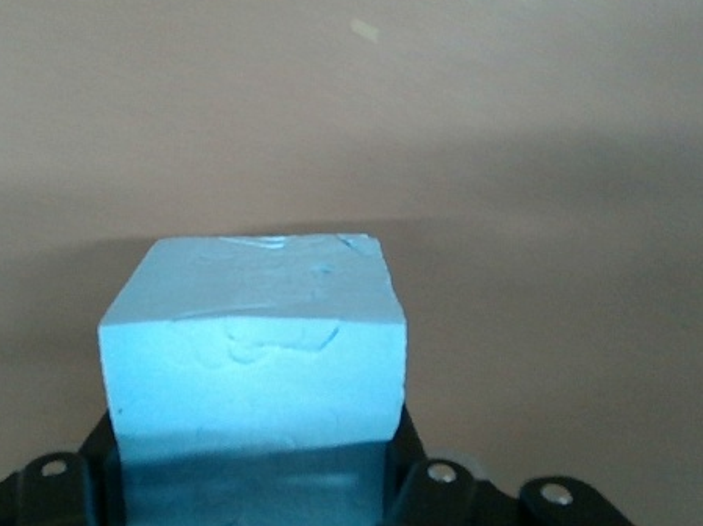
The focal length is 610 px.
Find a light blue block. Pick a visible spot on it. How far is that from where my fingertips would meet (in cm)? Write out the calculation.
Where the fingertips would meet: pixel (262, 438), depth ≈ 16.4 cm
Light blue block: pixel (255, 351), depth ≈ 12.5 cm
Forward = object depth - fingertip depth = 12.5 - 16.4 = -3.9 cm
Right of the fingertips ≈ 0.1 cm
Down from the fingertips ≈ -3.3 cm
Total distance = sqrt(forward^2 + right^2 + down^2) = sqrt((-3.9)^2 + 0.1^2 + (-3.3)^2) = 5.1 cm
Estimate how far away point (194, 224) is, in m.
0.216
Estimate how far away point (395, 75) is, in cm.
22.1
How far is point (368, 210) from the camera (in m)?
0.225
